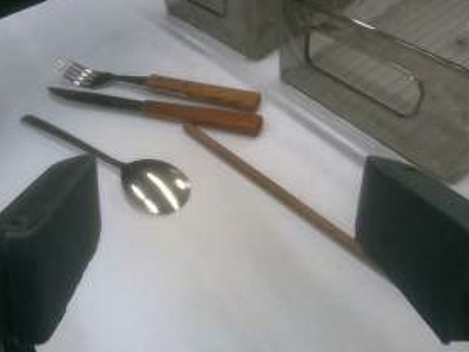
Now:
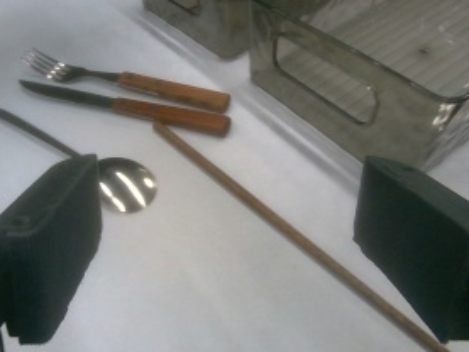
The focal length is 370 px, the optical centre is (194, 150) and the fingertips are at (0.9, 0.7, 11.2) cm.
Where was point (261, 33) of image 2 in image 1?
[292, 29]
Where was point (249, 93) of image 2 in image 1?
[280, 92]
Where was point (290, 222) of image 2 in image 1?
[331, 220]
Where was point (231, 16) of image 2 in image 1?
[258, 14]
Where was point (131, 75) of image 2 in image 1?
[158, 77]
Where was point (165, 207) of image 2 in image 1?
[199, 208]
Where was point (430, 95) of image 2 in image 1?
out of view
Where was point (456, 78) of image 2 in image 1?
out of view
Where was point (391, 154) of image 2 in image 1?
[435, 148]
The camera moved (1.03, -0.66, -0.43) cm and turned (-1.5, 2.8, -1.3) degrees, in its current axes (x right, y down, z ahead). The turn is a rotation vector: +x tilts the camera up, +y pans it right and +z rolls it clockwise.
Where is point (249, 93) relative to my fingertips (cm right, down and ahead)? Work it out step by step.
Same point in image 1: (280, 92)
Lens distortion: small
With the camera's turn undone = (280, 92) rotated by (1.5, -2.8, 1.3) degrees = (263, 84)
Shift in x = 263 − 249 = 14 px
Pixels from centre = 263 − 194 = 69 px
Depth = (focal length × move right − pixels from centre × move ahead) / shift = (370 × 1.03 − 69 × (-0.43)) / 14 = (381.1 − (-29.67)) / 14 = 410.77 / 14 = 29.3 cm
Right of the camera = (x − centre x) × depth / focal length = (249 − 194) × 29.3 / 370 = 4.4 cm
Down from the camera = (y − centre y) × depth / focal length = (93 − 150) × 29.3 / 370 = -4.5 cm
Offset = (right, down, depth) − fingertips = (4.4, -4.5, 29.3) − (0.9, 0.7, 11.2) = (3.5, -5.2, 18.1) cm
Between the fingers? no
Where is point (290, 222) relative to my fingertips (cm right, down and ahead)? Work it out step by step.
Same point in image 1: (331, 220)
Lens distortion: small
With the camera's turn undone = (331, 220) rotated by (1.5, -2.8, 1.3) degrees = (309, 212)
Shift in x = 309 − 290 = 19 px
Pixels from centre = 309 − 194 = 115 px
Depth = (focal length × move right − pixels from centre × move ahead) / shift = (370 × 1.03 − 115 × (-0.43)) / 19 = (381.1 − (-49.45)) / 19 = 430.55 / 19 = 22.7 cm
Right of the camera = (x − centre x) × depth / focal length = (290 − 194) × 22.7 / 370 = 5.9 cm
Down from the camera = (y − centre y) × depth / focal length = (222 − 150) × 22.7 / 370 = 4.4 cm
Offset = (right, down, depth) − fingertips = (5.9, 4.4, 22.7) − (0.9, 0.7, 11.2) = (5.0, 3.7, 11.5) cm
Between the fingers? no
